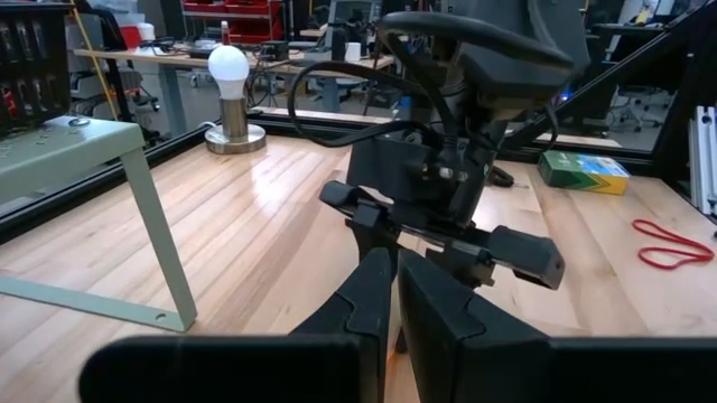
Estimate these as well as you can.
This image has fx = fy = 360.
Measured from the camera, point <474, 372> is 5.2 centimetres away.
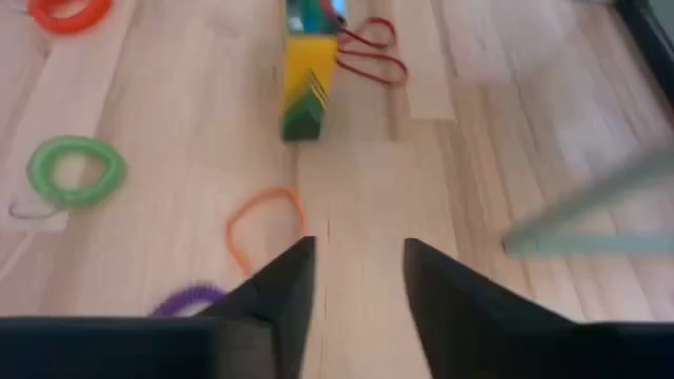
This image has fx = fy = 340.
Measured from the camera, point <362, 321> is 21.0 centimetres away.
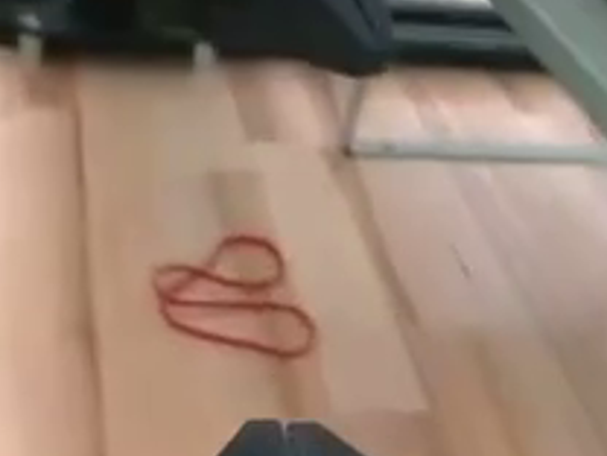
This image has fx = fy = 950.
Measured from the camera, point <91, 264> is 42.9 centimetres away.
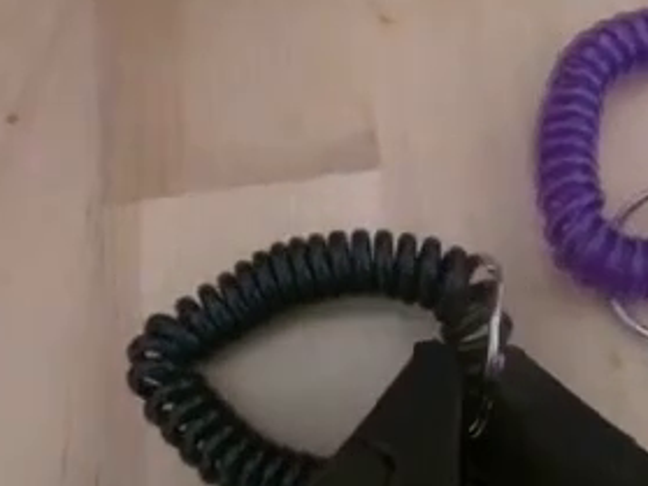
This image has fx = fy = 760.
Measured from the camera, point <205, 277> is 12.2 centimetres away.
